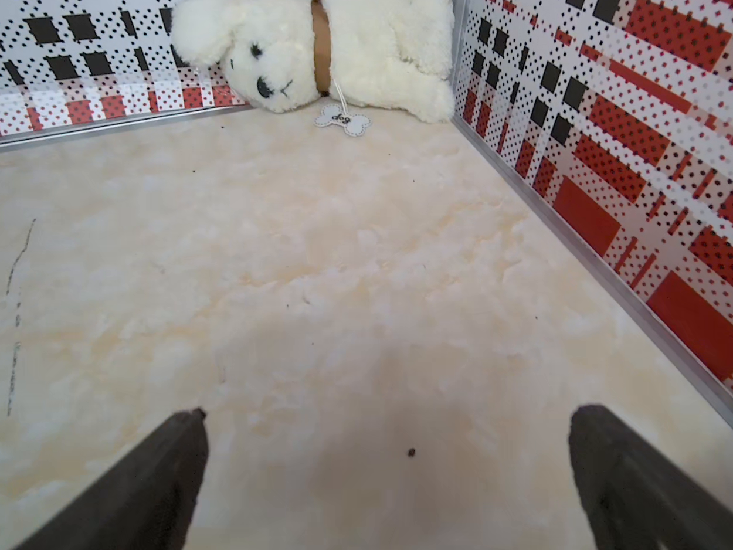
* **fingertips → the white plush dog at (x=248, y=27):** 14.3 in
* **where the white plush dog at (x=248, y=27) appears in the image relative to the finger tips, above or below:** above
